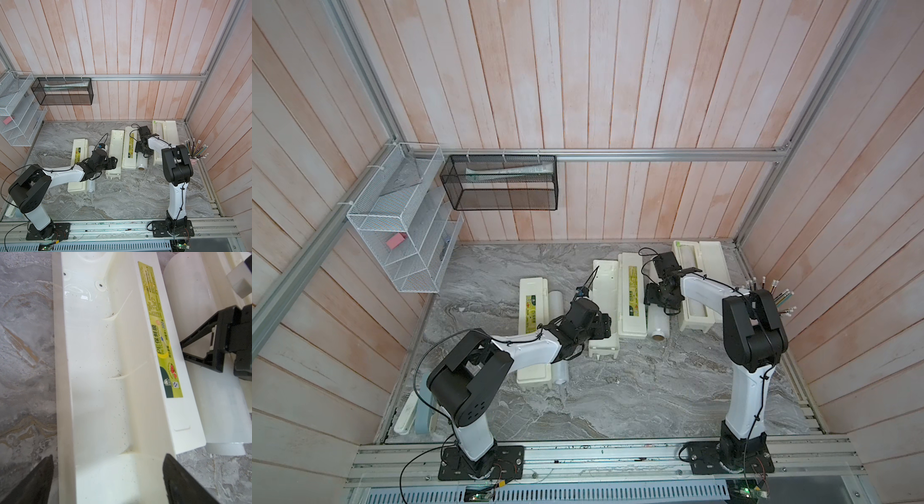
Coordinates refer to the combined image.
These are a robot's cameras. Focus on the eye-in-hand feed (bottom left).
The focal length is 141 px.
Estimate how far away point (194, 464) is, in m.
0.20
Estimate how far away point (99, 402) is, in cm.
16.5
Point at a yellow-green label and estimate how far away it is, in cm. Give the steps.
Position in the image: (161, 334)
Edge pixels: (143, 263), (175, 397)
Apparent size = √((175 - 143)² + (397 - 263)²) = 138 px
True size ≈ 18.7 cm
Distance = focal length · true size / apparent size = 141 · 18.7 / 138 = 19.1 cm
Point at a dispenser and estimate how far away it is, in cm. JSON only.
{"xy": [97, 393], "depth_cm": 16.7}
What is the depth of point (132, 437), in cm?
16.9
